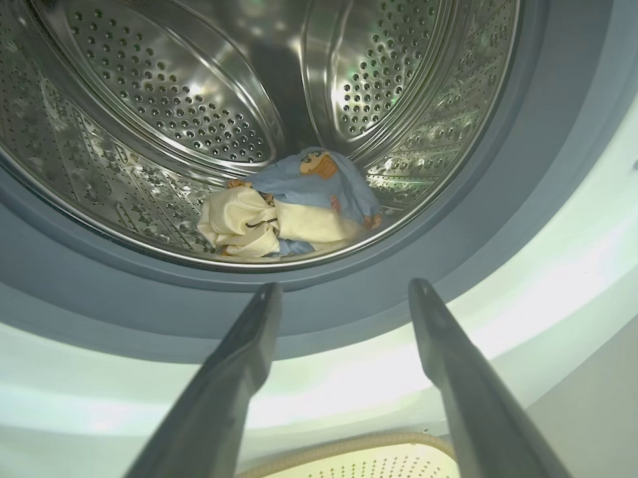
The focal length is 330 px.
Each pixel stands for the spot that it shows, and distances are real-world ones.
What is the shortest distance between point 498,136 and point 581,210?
0.205ft

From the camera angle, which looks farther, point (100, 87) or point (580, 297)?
point (100, 87)

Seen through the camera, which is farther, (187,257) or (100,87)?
(100,87)

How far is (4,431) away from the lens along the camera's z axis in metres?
0.214

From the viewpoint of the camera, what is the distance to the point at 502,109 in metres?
0.165

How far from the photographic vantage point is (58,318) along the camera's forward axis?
0.182m

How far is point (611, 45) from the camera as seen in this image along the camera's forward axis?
0.103 meters

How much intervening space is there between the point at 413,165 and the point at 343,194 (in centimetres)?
12.4

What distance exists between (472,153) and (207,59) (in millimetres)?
355

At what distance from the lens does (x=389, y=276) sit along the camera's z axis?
23.0 cm

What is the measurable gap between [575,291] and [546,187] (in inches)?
4.09

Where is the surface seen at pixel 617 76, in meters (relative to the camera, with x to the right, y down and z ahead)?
(0.117, -0.064, 0.110)

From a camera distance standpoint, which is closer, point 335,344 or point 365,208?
point 335,344

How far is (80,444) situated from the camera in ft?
0.797

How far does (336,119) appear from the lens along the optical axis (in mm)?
464

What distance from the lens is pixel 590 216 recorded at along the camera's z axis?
169 mm

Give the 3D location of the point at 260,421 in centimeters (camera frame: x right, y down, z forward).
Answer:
(-4.7, 15.1, 27.3)

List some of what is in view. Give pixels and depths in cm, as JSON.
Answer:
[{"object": "steel drum", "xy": [290, 97], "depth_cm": 44.1}]
